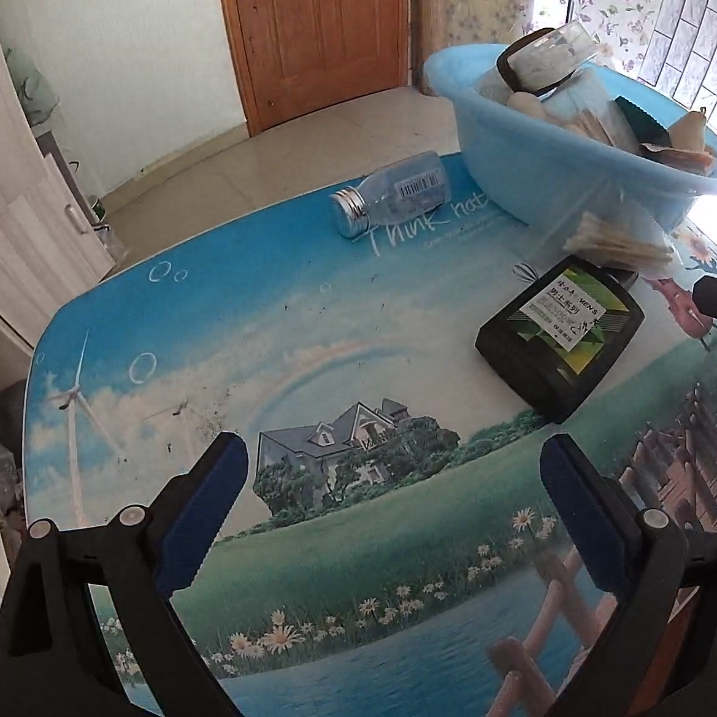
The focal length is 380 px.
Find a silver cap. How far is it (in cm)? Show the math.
Pixel: (350, 213)
Edges: (344, 188), (356, 236)
Apparent span = √((356 - 344)² + (236 - 188)²) = 49 px
Physical span ≈ 3.1 cm
Distance from the camera = focal length × physical span / apparent span = 380 × 3.1 / 49 = 24.0 cm
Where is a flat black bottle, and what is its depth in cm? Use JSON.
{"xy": [559, 338], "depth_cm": 16.8}
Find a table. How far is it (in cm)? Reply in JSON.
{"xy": [329, 350], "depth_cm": 19.4}
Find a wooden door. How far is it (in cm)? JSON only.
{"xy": [317, 13], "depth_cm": 112.9}
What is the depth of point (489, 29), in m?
1.199
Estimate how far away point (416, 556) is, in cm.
13.6
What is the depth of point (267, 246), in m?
0.242
